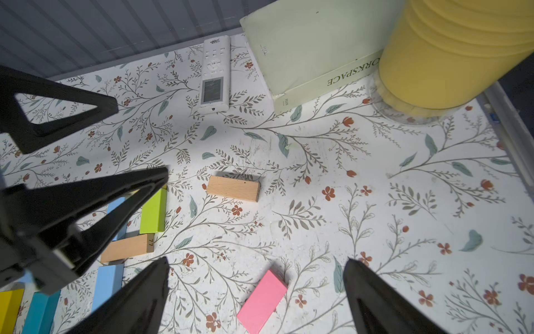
If x increases rightward in the image, is the image x of the blue block at column 43, row 305 minus the image x of the white remote negative or positive?
Answer: negative
In the camera's view, which way would the blue block at column 43, row 305 need to slide to line up with the white remote: right or left?
Answer: right
To bring the plain tan block at column 225, row 187 within the gripper's grasp, should the gripper travel toward the camera image's left side?
Answer: yes
Using a depth slice that isolates whichever of the pink block at column 258, row 307 and the white remote is nearer, would the slice exclude the white remote?
Answer: yes
If the image is read out row by row starting from the top, is the pink block at column 258, row 307 reached after the plain tan block at column 225, row 187?
Answer: yes
Calling sorted(objects, key=lambda o: o.y) on pixel coordinates with y pointing down, which is last, the blue block at column 43, row 305 or the white remote?
Answer: the blue block
